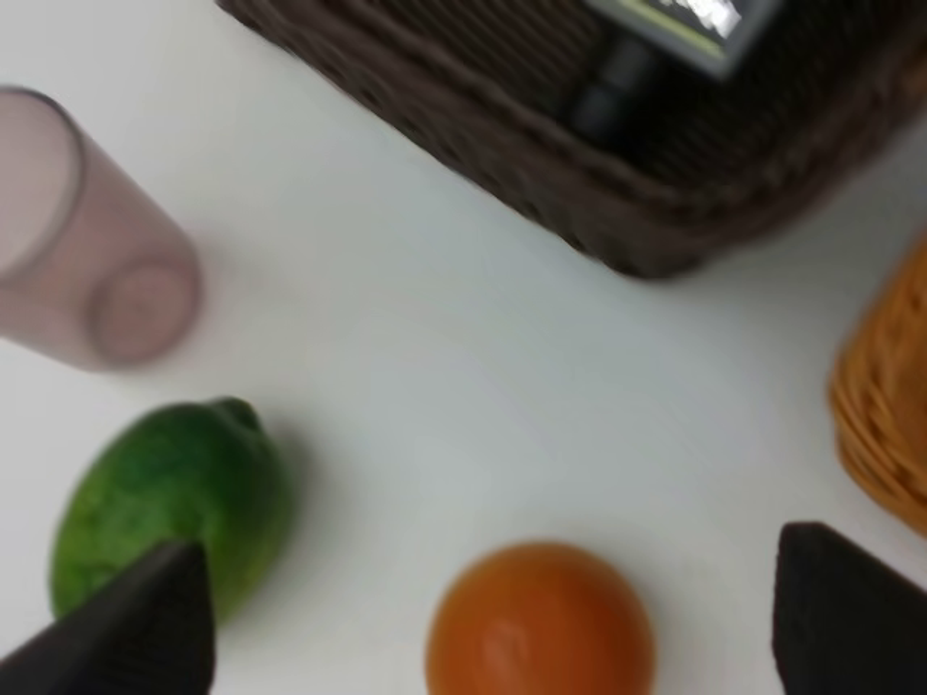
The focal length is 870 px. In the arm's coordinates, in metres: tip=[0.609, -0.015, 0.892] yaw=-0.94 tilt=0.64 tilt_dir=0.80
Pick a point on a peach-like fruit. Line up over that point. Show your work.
Peach-like fruit: at (540, 621)
Spot straight below the gripper: (537, 569)
Offset right in the picture ≈ 0.001 m
Offset up in the picture ≈ -0.014 m
Picture right, in the arm's axes = (cos(yaw), sin(yaw)) = (cos(-0.94), sin(-0.94)) = (0.590, -0.808)
Picture up, in the arm's axes = (-sin(yaw), cos(yaw)) = (0.808, 0.590)
Move = offset right × picture right + offset up × picture up = 0.001 × (0.590, -0.808) + (-0.014) × (0.808, 0.590) = (-0.011, -0.009) m
Goal = tip + move = (0.609, -0.015) + (-0.011, -0.009) = (0.598, -0.024) m
Distance to move = √((-0.011)² + (-0.009)²) = 0.014 m
Lined up to begin with (within 0.02 m)? 0.014 < 0.02, so yes
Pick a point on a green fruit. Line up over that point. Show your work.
Green fruit: at (160, 501)
Spot straight below the gripper: (537, 569)
Offset right in the picture ≈ -0.110 m
Offset up in the picture ≈ 0.020 m
Picture right, in the arm's axes = (cos(yaw), sin(yaw)) = (cos(-0.94), sin(-0.94)) = (0.590, -0.808)
Picture up, in the arm's axes = (-sin(yaw), cos(yaw)) = (0.808, 0.590)
Move = offset right × picture right + offset up × picture up = -0.110 × (0.590, -0.808) + 0.020 × (0.808, 0.590) = (-0.049, 0.101) m
Goal = tip + move = (0.609, -0.015) + (-0.049, 0.101) = (0.560, 0.086) m
Distance to move = √((-0.049)² + 0.101²) = 0.112 m
Lined up to begin with (within 0.02 m)? 0.112 ≥ 0.02, so no
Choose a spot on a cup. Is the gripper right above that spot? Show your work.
Cup: at (73, 230)
Spot straight below the gripper: (537, 569)
Offset right in the picture ≈ -0.137 m
Offset up in the picture ≈ 0.101 m
Picture right, in the arm's axes = (cos(yaw), sin(yaw)) = (cos(-0.94), sin(-0.94)) = (0.590, -0.808)
Picture up, in the arm's axes = (-sin(yaw), cos(yaw)) = (0.808, 0.590)
Move = offset right × picture right + offset up × picture up = -0.137 × (0.590, -0.808) + 0.101 × (0.808, 0.590) = (0.001, 0.170) m
Goal = tip + move = (0.609, -0.015) + (0.001, 0.170) = (0.610, 0.155) m
Distance to move = √(0.001² + 0.170²) = 0.170 m
Lined up (within 0.02 m)? 0.170 ≥ 0.02, so no
